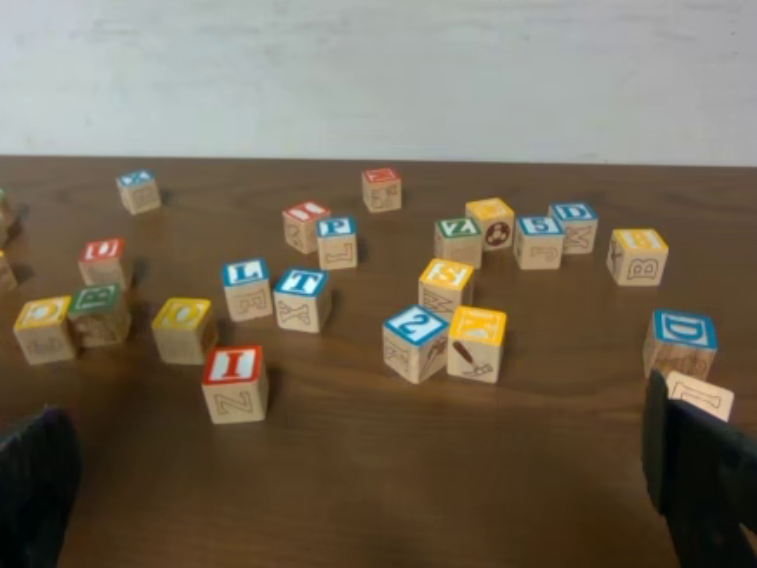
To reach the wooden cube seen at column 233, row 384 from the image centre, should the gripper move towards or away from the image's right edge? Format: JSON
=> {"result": "away from"}
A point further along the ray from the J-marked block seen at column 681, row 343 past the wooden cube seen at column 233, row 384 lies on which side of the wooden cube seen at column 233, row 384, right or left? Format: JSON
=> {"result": "left"}
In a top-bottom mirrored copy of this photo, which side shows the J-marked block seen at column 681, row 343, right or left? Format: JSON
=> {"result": "right"}
